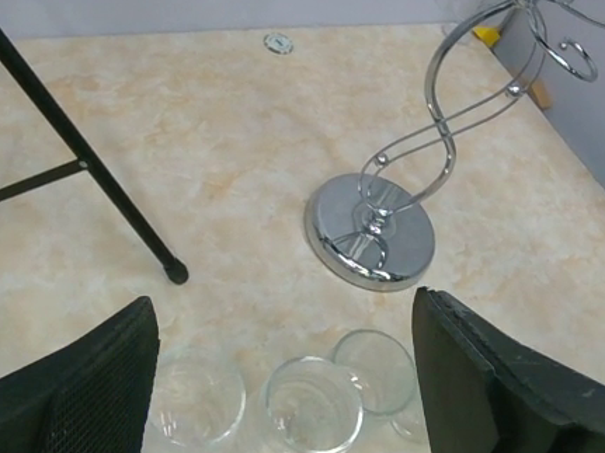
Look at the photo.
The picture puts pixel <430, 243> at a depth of 26.3 inches.
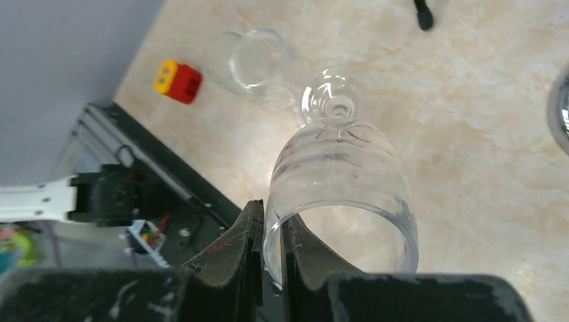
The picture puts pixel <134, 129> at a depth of 24.2 inches.
